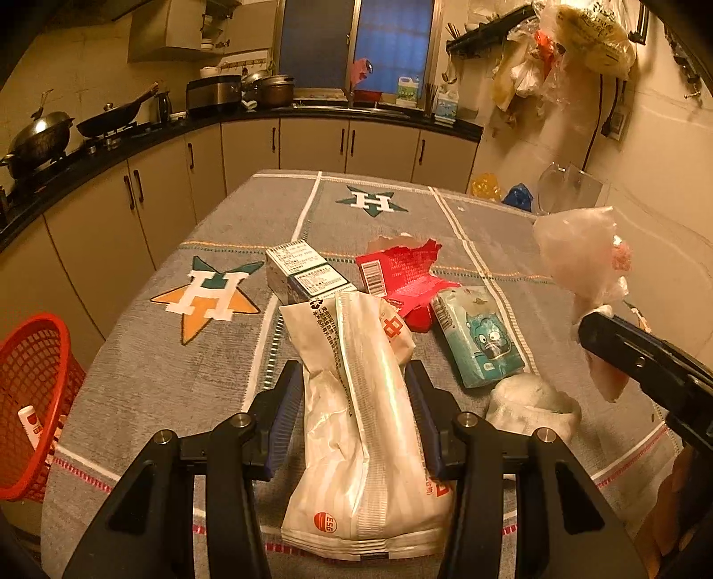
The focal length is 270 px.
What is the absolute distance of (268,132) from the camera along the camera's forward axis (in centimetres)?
122.2

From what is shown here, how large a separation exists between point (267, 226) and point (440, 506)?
0.306 m

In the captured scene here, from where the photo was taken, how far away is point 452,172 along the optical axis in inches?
52.57

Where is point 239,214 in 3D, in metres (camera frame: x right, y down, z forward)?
(-0.147, -0.106, 0.320)

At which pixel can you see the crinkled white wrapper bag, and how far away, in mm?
(357, 428), 93 mm

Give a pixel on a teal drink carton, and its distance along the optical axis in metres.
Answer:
(479, 339), 0.172 metres

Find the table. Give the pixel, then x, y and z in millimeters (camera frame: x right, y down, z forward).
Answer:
(156,370), at (-134, 50, 145)

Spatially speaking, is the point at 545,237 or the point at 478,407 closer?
the point at 545,237

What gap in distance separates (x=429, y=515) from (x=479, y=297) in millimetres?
167

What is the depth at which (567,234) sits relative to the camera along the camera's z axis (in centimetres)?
10.0

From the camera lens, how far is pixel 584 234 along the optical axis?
93 mm

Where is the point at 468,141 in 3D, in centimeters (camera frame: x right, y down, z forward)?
(61.7, -83.2, 121.6)

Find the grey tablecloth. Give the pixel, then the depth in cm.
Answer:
(178, 370), 15.0 cm

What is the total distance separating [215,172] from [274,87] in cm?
67.6

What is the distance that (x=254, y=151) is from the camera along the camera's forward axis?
128.8 cm

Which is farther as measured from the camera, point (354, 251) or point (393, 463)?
point (354, 251)

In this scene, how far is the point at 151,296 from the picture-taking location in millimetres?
193

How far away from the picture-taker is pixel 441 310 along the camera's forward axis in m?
0.191

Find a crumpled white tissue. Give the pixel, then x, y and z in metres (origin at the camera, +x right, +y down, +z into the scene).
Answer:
(530,403), at (0.093, 0.057, 0.114)

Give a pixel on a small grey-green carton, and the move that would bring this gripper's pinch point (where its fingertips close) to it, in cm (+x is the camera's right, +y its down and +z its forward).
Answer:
[303, 274], offset (-3.5, -5.0, 5.9)

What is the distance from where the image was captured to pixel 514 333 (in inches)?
8.51

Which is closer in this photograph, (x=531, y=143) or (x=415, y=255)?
(x=415, y=255)

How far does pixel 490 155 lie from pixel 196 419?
144.3 centimetres
